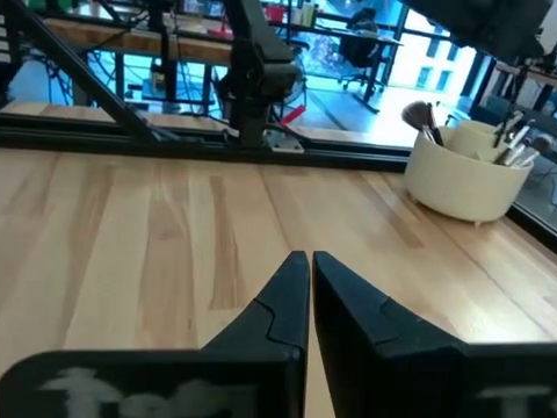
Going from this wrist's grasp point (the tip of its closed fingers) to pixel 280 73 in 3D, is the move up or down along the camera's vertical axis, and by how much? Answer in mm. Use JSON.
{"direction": "up", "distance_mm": 194}

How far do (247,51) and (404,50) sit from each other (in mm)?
4503

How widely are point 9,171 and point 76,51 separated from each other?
44.28 inches

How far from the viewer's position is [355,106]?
4.092 meters

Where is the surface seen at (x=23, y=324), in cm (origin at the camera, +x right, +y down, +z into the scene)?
(-17.4, 7.9, 25.8)

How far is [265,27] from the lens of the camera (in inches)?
19.43

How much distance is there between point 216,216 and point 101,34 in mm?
1231

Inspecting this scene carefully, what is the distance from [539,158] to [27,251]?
390.1 centimetres

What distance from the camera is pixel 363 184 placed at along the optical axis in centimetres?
55.6

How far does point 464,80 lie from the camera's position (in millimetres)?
4322

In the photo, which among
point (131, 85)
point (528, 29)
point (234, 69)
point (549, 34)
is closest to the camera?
point (528, 29)

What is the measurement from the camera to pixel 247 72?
19.41 inches

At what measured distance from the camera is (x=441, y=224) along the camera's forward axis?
487 millimetres

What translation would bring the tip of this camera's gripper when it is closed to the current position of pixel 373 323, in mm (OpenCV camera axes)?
(5, 2, -44)

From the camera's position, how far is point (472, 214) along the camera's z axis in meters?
0.473

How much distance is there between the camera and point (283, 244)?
0.391 m

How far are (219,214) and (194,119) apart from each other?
29.4cm

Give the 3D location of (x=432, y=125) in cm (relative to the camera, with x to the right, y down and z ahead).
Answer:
(20.4, -11.0, 49.6)

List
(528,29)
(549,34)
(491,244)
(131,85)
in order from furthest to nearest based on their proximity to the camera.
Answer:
(549,34) → (131,85) → (491,244) → (528,29)

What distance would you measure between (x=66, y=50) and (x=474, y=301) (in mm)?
517

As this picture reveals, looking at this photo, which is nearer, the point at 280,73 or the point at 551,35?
the point at 280,73

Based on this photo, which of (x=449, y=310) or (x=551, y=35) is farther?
(x=551, y=35)

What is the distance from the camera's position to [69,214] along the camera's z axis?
37.5 cm

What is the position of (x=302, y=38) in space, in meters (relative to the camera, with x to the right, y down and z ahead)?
(0.263, -1.877, 4.130)

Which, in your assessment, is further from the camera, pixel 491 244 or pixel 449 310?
pixel 491 244

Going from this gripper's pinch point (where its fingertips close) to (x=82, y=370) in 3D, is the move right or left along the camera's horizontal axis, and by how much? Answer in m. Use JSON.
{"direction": "left", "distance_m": 0.029}

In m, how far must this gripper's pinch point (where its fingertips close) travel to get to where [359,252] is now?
0.303
